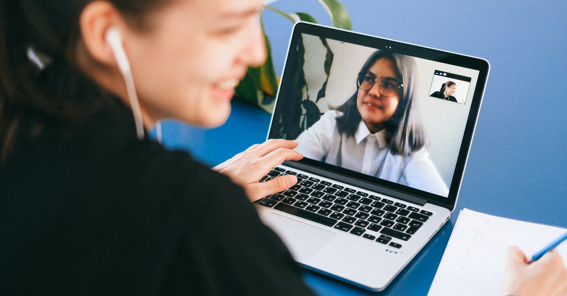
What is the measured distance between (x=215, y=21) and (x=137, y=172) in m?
0.13

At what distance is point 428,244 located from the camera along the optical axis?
0.81 m

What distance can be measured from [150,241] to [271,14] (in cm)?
126

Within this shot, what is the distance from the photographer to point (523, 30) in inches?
50.8

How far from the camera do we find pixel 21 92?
1.39 ft

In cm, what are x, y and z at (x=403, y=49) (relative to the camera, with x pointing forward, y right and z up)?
(94, 21, 17)

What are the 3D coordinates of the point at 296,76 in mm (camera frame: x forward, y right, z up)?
(1031, 26, 137)

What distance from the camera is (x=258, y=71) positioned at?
123 centimetres

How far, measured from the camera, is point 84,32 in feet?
1.36

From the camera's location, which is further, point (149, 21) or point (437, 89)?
point (437, 89)

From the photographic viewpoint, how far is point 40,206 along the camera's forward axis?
1.26ft

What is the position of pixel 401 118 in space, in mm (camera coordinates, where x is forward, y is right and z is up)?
(924, 202, 50)

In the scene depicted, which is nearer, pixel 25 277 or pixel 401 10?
pixel 25 277

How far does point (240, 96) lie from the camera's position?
1.30m

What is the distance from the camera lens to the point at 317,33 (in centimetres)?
101

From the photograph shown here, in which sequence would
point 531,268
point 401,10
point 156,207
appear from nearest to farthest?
point 156,207, point 531,268, point 401,10

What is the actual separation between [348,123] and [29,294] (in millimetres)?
663

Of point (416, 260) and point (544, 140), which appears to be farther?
point (544, 140)

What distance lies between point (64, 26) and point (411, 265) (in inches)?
21.6

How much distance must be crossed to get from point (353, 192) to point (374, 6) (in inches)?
28.1

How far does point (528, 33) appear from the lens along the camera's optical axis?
1284 millimetres

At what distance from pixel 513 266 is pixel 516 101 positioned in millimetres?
651

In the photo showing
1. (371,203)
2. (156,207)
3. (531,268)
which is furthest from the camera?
(371,203)
